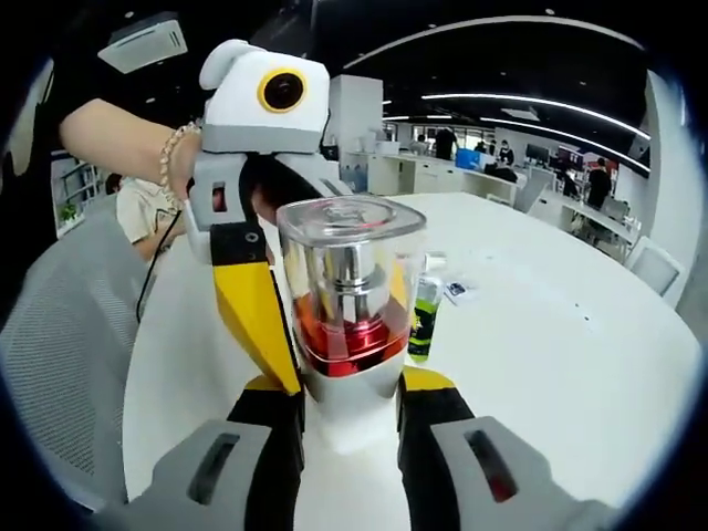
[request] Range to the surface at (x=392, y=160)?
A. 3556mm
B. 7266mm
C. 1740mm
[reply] A. 3556mm
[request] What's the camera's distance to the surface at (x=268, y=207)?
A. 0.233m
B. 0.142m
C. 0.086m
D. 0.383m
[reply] B. 0.142m
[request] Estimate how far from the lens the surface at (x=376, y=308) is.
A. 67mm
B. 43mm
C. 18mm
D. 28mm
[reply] A. 67mm
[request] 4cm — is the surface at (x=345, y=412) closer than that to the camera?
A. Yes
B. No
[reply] B. No
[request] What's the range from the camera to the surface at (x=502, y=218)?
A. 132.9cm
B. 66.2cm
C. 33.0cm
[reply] B. 66.2cm
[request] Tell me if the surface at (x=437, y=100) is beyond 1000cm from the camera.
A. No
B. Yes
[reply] A. No
